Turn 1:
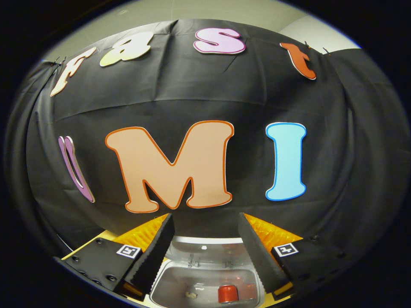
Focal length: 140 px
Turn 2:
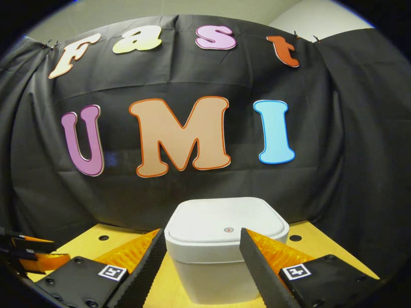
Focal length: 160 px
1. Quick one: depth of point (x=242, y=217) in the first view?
0.133 meters
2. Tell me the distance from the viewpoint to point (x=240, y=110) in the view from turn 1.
0.355 meters
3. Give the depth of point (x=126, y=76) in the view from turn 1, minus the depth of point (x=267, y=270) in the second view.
0.239 meters
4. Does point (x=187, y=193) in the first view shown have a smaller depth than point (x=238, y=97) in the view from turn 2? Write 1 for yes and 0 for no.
1
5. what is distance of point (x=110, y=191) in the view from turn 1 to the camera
0.357 meters
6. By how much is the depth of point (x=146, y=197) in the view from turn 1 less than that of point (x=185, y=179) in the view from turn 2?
0.213 meters
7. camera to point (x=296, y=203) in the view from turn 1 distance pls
0.384 meters
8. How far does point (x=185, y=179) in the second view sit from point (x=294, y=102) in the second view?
0.589 meters
